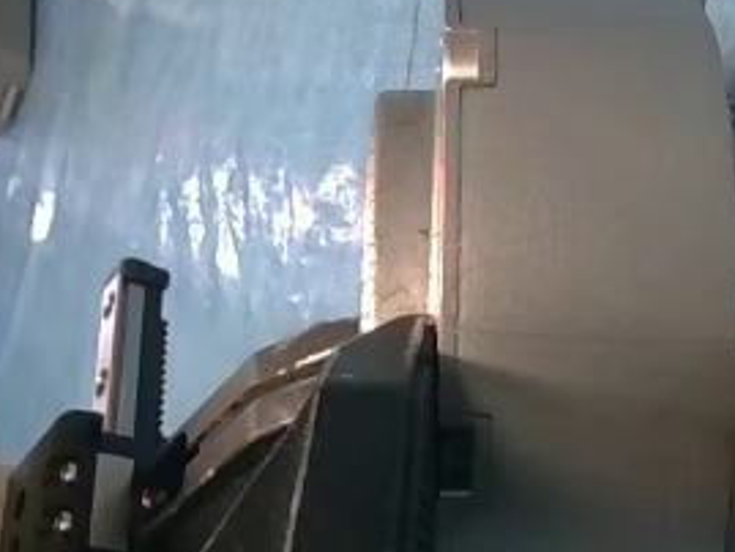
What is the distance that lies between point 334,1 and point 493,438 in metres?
0.250

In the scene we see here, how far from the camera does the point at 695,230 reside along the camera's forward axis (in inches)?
3.45

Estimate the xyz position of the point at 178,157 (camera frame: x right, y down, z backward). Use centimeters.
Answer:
(-7.2, -4.6, -41.8)

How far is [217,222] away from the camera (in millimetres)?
366

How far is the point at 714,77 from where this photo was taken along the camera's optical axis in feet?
0.310

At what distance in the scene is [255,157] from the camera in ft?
1.135

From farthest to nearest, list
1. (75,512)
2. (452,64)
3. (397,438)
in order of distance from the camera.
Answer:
1. (75,512)
2. (452,64)
3. (397,438)

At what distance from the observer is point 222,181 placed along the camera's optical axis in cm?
37.1

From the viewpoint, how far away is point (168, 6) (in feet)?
1.578

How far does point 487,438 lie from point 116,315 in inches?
6.21

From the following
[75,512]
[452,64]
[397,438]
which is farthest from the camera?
[75,512]

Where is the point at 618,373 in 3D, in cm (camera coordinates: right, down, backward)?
(2.0, 0.8, -8.6)

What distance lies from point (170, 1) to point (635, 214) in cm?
42.0

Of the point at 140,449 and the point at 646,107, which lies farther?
the point at 140,449

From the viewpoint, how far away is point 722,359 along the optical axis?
86 mm

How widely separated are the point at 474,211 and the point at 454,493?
0.076ft

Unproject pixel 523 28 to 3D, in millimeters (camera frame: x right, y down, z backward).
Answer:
(15, -23, -100)

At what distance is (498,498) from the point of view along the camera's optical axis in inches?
3.45

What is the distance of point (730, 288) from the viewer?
8.7cm

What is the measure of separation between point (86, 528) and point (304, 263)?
11.0 centimetres
